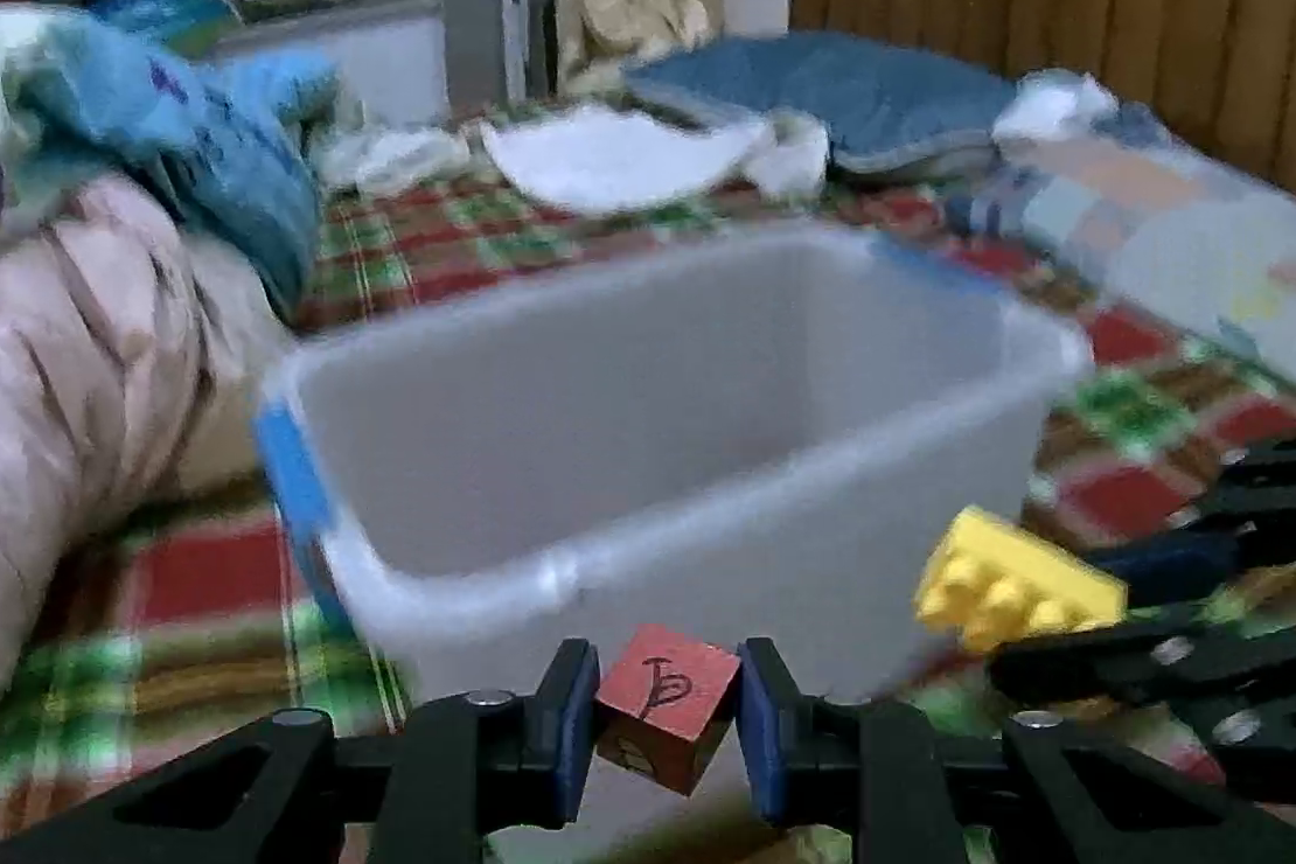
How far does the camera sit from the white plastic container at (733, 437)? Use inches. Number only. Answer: 17.4
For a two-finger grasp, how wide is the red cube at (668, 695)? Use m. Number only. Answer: 0.021
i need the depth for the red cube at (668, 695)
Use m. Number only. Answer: 0.133
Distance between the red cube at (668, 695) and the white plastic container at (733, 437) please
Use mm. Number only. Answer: 315
